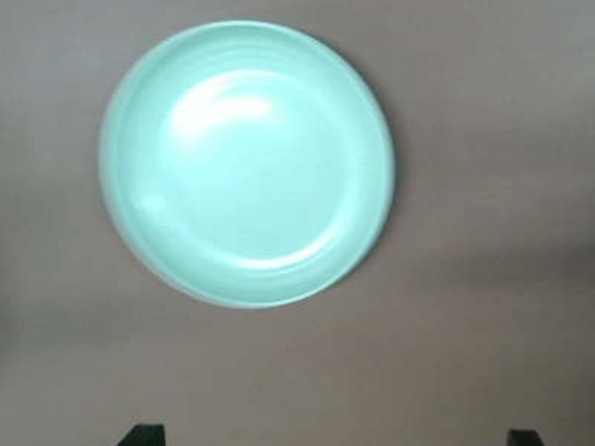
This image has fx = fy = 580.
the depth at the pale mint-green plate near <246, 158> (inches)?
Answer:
16.5
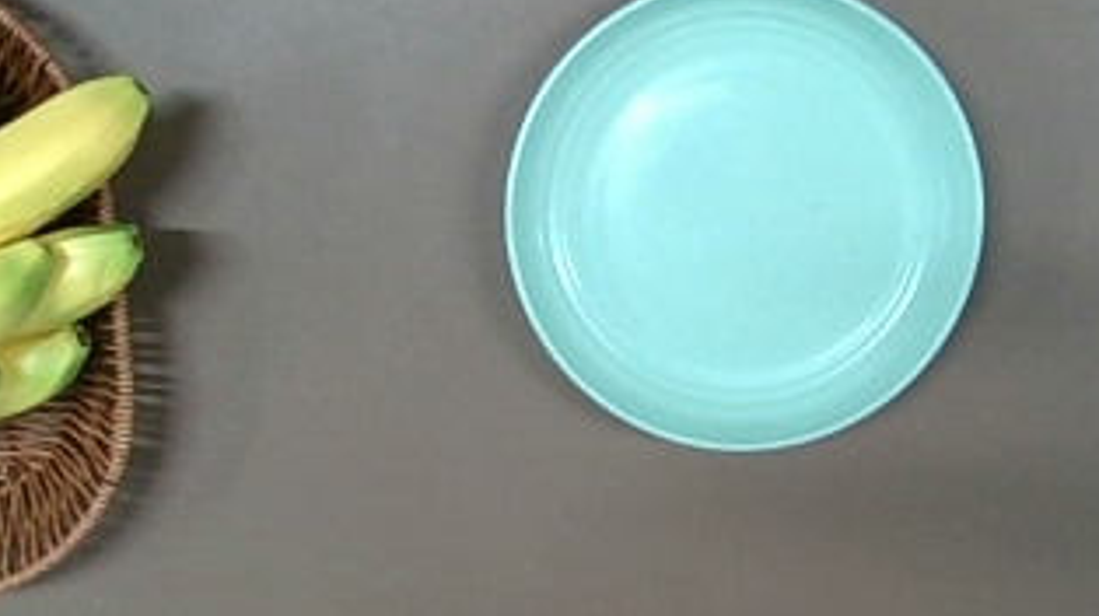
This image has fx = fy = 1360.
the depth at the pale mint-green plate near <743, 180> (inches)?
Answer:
22.9
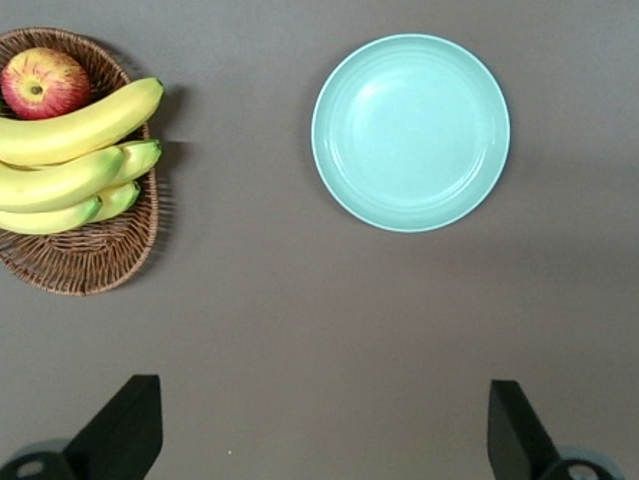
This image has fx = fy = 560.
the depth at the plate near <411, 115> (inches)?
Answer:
22.6
